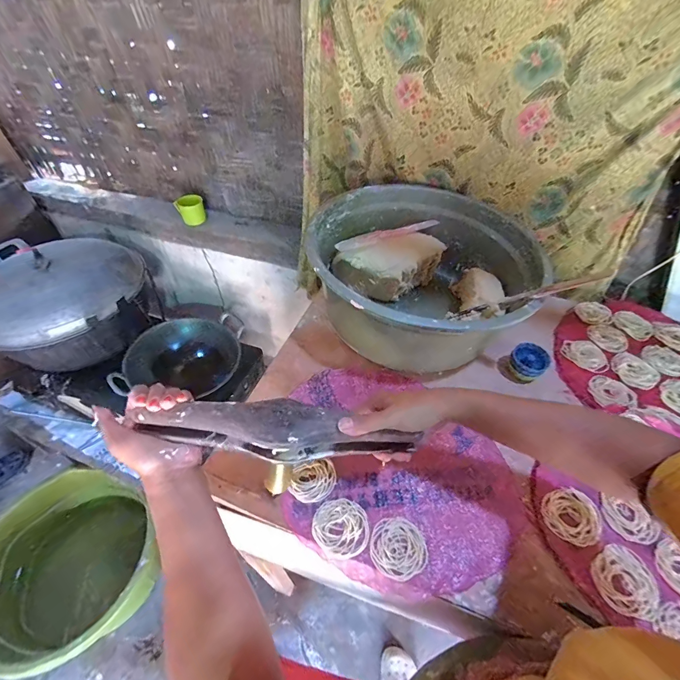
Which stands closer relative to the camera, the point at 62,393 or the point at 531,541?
the point at 531,541

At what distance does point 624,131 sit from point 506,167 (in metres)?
0.187

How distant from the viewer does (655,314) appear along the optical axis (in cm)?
74.3

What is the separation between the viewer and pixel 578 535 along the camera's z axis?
477 millimetres

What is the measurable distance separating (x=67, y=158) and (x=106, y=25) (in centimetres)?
59.9

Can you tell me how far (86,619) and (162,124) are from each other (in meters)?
1.565

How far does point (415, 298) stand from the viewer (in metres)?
0.798

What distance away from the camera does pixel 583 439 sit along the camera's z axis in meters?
0.357

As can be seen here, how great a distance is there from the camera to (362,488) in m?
0.510

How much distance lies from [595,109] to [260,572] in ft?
4.827

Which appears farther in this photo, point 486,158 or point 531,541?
point 486,158

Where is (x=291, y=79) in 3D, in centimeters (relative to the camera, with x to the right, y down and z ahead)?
(-11.6, -62.1, 84.9)

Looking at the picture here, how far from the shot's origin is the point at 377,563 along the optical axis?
450 mm

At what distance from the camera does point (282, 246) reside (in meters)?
1.119

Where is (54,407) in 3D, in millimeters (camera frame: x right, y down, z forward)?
(-882, 207, 1100)

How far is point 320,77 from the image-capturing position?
0.747 meters

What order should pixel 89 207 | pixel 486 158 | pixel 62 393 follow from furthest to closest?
1. pixel 89 207
2. pixel 62 393
3. pixel 486 158

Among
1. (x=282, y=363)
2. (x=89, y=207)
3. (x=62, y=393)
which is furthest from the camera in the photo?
(x=89, y=207)

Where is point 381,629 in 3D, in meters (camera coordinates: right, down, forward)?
(0.131, 0.916, 1.130)

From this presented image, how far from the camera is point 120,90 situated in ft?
3.338

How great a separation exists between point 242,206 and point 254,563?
1170mm

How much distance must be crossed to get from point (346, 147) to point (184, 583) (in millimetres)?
840

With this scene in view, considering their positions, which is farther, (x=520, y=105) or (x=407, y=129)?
(x=407, y=129)
